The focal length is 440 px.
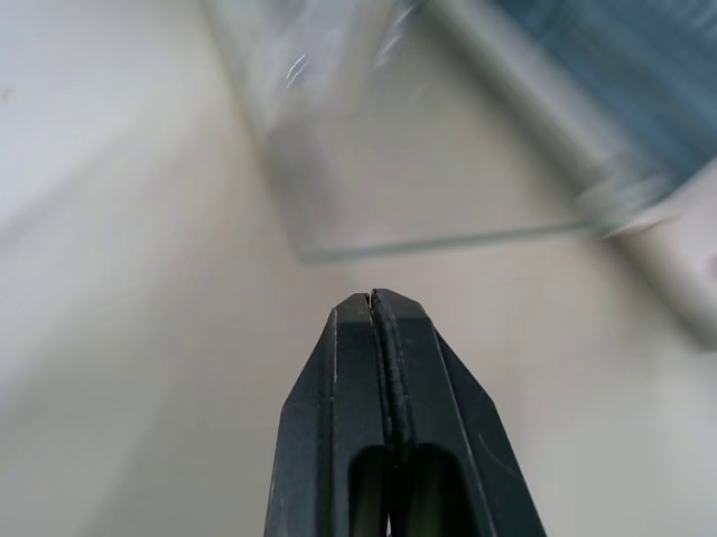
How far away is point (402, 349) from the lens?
6.9cm

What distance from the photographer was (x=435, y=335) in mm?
72

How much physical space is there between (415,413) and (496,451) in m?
0.012

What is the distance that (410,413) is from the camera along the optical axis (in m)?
0.060

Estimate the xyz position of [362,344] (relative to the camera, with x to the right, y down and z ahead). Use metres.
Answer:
(0.002, 0.012, 0.071)

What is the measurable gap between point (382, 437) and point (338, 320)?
25 mm

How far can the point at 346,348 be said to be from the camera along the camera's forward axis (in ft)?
0.230

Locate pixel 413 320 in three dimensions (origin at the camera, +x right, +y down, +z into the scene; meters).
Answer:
(0.010, 0.009, 0.075)

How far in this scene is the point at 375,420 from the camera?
0.060m

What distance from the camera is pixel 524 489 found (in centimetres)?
5.6

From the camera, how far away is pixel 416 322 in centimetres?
7.4

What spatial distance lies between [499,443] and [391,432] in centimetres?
1.5

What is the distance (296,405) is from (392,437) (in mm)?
15

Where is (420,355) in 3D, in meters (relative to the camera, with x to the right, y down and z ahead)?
(0.010, 0.013, 0.068)

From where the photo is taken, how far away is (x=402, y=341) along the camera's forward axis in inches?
2.75

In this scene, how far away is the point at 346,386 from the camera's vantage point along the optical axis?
0.064 meters
